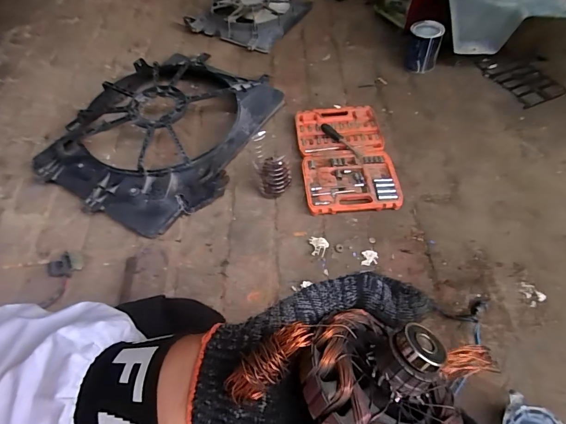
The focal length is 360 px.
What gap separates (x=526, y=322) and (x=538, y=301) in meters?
0.060

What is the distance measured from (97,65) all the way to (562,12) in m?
1.544

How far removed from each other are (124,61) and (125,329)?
1368 mm

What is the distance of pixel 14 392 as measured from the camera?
222 millimetres

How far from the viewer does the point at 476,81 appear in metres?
1.202

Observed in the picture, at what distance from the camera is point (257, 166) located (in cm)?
88.1

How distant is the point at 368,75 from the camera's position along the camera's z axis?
1243 millimetres

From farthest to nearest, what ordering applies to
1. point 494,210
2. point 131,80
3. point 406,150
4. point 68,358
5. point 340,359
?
point 131,80 > point 406,150 > point 494,210 > point 68,358 > point 340,359

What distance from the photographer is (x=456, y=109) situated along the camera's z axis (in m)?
1.106

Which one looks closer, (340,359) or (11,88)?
(340,359)

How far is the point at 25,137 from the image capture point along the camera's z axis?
1.127 meters

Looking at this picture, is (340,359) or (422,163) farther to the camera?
(422,163)

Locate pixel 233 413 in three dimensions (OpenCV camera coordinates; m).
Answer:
(-0.025, 0.103, 0.181)

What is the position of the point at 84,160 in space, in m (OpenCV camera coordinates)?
(-0.546, -0.143, 0.982)

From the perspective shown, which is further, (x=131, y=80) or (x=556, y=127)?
(x=131, y=80)

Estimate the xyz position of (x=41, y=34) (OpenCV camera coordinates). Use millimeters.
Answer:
(-1008, -740, 1488)

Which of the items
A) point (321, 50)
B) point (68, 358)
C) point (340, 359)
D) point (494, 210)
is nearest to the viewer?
point (340, 359)

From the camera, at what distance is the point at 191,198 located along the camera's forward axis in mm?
937

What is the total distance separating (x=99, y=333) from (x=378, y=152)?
908 mm

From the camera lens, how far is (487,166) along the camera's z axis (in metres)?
0.983

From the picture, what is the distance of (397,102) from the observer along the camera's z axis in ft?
3.780

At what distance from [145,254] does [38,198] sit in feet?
1.309

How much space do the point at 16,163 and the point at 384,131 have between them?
3.645 feet
